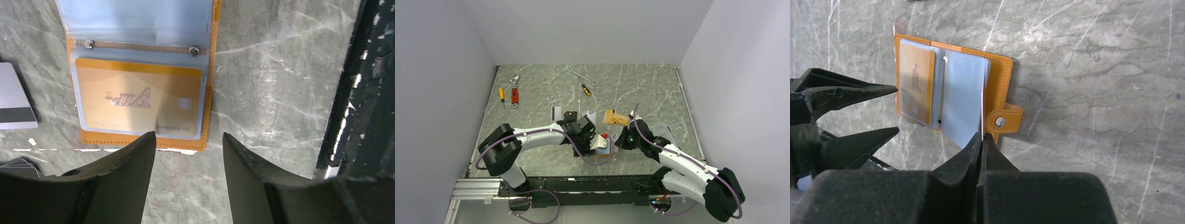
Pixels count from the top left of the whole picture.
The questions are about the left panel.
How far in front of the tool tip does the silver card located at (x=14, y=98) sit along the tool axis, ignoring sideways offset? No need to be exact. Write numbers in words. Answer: one inch
